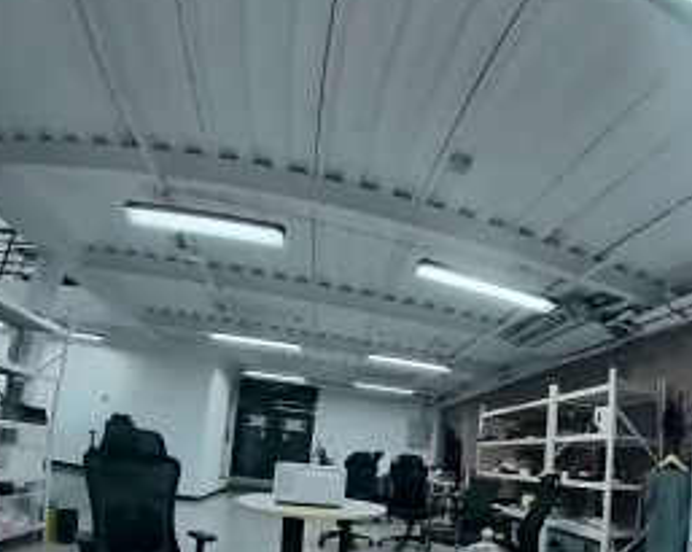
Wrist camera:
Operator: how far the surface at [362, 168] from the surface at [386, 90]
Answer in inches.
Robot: About 27.0 inches apart.
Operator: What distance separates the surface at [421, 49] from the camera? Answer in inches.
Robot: The depth is 78.1 inches.
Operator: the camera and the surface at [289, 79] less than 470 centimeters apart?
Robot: Yes.
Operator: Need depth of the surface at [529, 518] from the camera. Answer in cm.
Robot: Close to 263.3 centimeters.
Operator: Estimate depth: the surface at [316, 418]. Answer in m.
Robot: The surface at [316, 418] sits about 5.694 meters away.
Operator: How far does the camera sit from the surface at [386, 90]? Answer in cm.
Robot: 226.0 centimeters.
